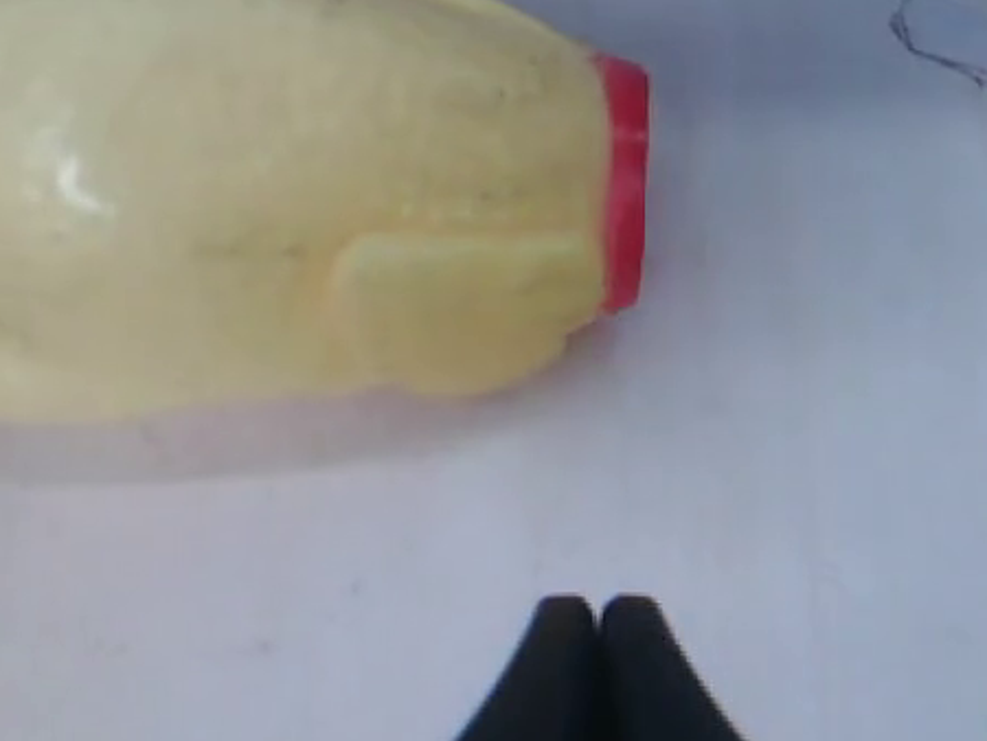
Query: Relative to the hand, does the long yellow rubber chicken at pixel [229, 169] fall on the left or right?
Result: I'm going with left.
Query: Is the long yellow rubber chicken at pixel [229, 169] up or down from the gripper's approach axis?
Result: It's up.
